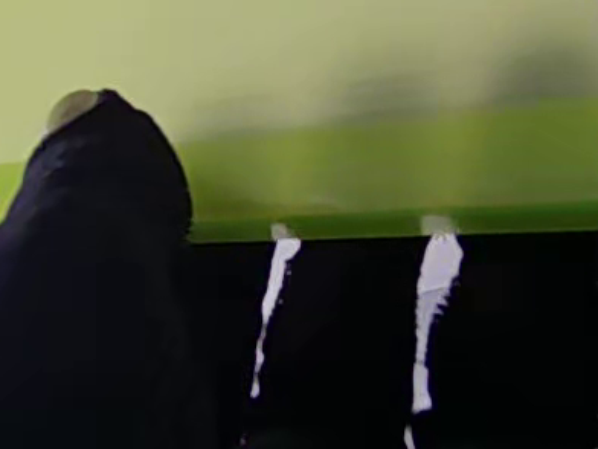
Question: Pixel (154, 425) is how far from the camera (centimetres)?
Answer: Pixel (154, 425) sits about 7.3 centimetres away.

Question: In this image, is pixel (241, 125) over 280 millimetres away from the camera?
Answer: no

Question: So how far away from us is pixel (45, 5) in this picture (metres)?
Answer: About 0.164 metres from the camera.

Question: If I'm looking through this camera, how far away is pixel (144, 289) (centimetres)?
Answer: About 8.2 centimetres from the camera.

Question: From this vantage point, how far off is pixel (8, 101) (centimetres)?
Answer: 16.4 centimetres from the camera.

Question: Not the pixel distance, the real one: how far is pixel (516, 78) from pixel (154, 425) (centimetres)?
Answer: I get 7.8 centimetres.

